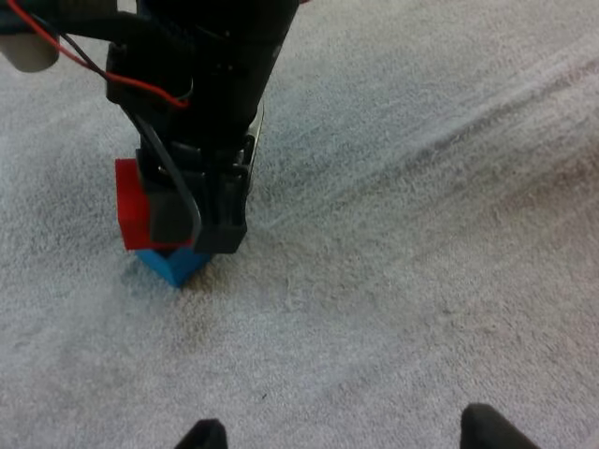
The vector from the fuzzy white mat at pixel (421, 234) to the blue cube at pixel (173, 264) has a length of 109 mm.
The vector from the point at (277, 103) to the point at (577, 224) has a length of 159 mm.
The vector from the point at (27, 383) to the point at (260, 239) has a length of 108 mm.
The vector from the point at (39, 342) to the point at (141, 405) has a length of 50 mm.
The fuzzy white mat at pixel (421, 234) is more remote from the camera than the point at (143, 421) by 41 mm.
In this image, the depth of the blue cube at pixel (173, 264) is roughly 237 mm.
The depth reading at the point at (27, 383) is 221 mm.
